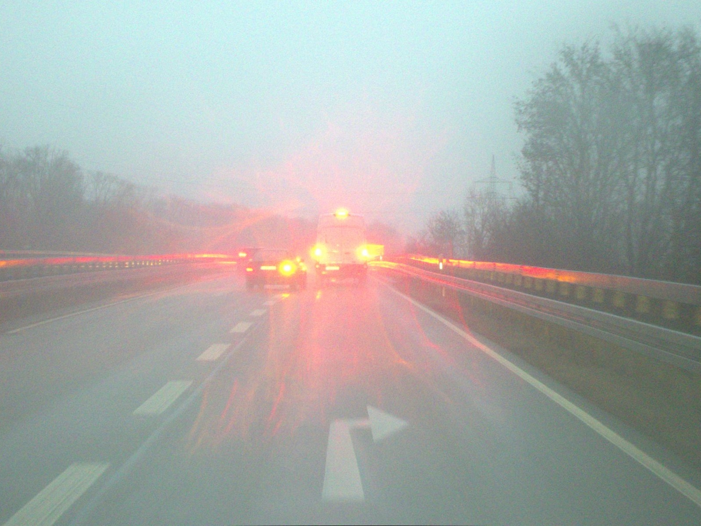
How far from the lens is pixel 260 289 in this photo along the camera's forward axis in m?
48.9

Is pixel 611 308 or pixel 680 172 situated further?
pixel 680 172

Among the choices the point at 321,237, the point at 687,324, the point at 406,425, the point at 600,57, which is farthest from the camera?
the point at 321,237

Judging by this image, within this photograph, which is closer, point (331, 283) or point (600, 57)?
point (600, 57)

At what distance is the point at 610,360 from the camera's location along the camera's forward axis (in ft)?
63.1

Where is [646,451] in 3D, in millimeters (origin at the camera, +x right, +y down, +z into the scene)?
(2143, 1358, 10894)

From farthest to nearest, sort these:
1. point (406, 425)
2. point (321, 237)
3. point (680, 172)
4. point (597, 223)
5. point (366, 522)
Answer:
1. point (321, 237)
2. point (597, 223)
3. point (680, 172)
4. point (406, 425)
5. point (366, 522)

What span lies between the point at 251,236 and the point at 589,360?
3014 cm

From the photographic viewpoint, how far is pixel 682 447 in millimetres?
11020

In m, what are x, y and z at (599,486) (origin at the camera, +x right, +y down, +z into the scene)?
(1.53, 1.36, 9.23)

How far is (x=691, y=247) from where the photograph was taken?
3543cm

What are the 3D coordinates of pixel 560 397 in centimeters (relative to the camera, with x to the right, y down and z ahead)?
(203, 130, 1456)

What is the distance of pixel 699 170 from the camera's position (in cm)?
3033

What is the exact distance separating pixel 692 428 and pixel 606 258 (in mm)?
29913

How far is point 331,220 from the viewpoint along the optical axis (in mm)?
56499

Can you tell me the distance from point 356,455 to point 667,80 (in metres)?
22.1

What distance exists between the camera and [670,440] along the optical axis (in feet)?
36.9

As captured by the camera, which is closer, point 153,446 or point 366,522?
point 366,522

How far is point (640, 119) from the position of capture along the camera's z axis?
41458mm

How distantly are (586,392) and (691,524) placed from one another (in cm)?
700

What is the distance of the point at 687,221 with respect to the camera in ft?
98.2

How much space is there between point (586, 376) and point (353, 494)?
752cm

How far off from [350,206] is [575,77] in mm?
13837
